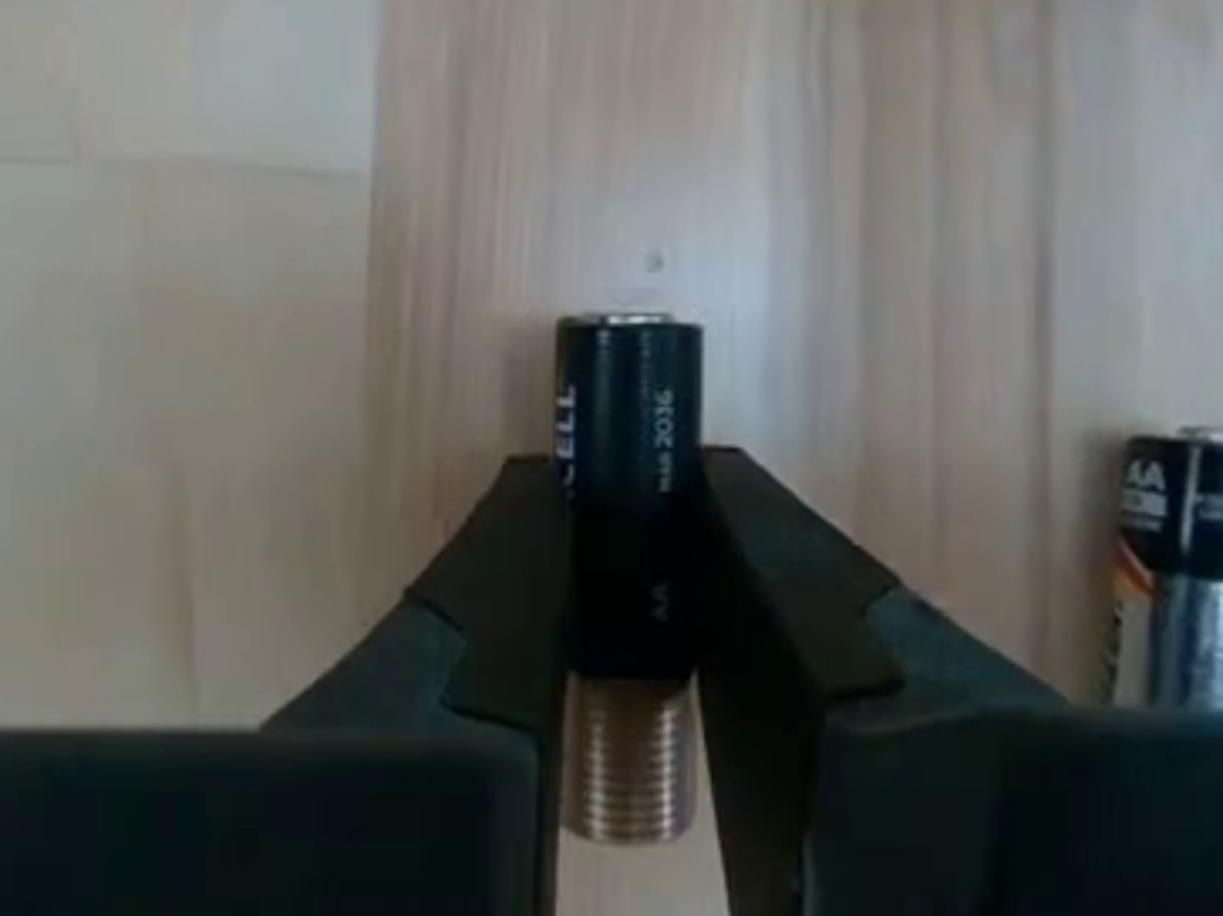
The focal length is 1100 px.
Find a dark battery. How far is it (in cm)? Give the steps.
Location: (628, 355)
Endpoints: (630, 314), (630, 678)
Apparent span = 678 - 314 = 364 px
True span ≈ 3.0 cm
Depth = focal length · true span / apparent span = 1100 · 3.0 / 364 = 9.1 cm
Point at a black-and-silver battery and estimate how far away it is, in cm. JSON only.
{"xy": [1197, 483], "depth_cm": 11.2}
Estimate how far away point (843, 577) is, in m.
0.077
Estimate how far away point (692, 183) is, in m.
0.116
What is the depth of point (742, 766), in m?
0.079
